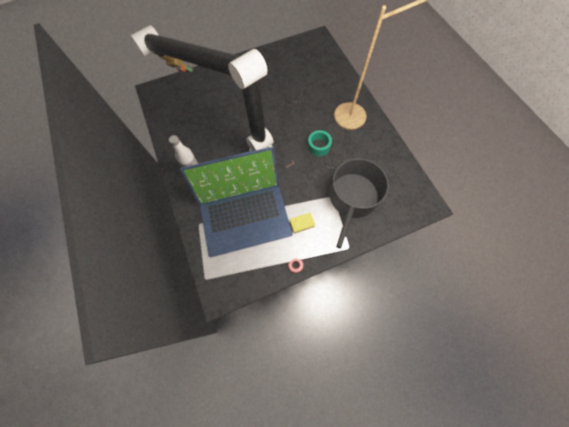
Q: Could you check if the sponge at column 302, row 222 is closer to the camera than 250 cm? True or false?
A: true
Q: Which one is deeper in the image, the spot at pixel column 161, row 205 or the pot at column 356, row 191?
A: the spot at pixel column 161, row 205
Q: is the laptop at column 239, row 201 further away than 220 cm from cam
True or false?
A: false
Q: Give me the depth of the spot at pixel column 212, row 192.
A: 105.7 cm
